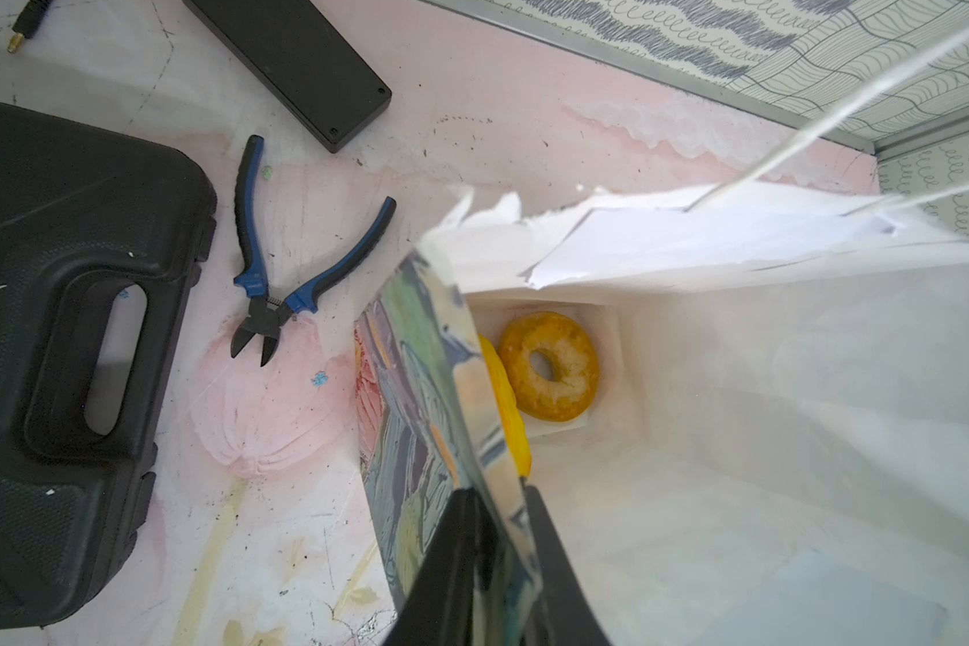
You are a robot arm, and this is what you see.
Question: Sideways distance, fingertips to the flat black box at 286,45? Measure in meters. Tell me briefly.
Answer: Should be 0.155 m to the left.

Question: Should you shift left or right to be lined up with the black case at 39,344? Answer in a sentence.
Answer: That's left.

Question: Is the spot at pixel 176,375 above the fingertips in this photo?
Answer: Yes.

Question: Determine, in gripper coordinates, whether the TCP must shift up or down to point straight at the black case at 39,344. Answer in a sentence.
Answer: Shift down.

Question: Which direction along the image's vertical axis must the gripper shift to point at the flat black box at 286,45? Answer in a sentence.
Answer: I'd say up.

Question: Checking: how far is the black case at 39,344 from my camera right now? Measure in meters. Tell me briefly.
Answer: Around 0.191 m.

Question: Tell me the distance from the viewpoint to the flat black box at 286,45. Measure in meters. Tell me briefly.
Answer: 0.289 m or so.

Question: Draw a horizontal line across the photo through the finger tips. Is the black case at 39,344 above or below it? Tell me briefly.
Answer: The black case at 39,344 appears above the finger tips in the photo.

